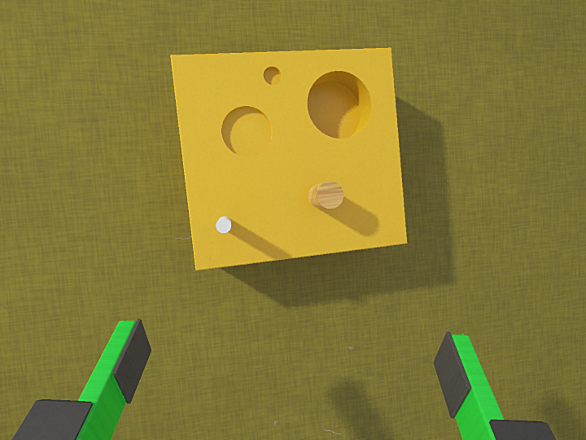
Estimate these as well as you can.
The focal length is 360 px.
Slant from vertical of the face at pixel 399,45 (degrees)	90°
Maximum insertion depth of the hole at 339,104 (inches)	0.7 inches
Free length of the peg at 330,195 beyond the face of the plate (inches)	0.8 inches
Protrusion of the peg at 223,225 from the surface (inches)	1.0 inches
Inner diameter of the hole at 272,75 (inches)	0.4 inches
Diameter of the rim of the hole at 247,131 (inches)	1.0 inches
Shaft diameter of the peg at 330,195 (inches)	0.5 inches
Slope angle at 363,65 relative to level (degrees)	0°
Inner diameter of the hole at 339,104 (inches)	1.3 inches
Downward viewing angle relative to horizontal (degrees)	80°
